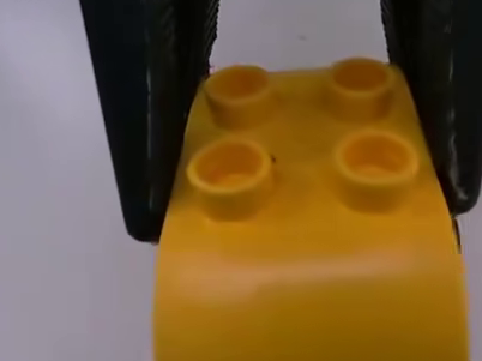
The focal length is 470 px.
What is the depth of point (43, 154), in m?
0.149
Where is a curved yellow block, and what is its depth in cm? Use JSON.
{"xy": [311, 323], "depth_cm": 5.2}
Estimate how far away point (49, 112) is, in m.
0.161
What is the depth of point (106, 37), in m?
0.052
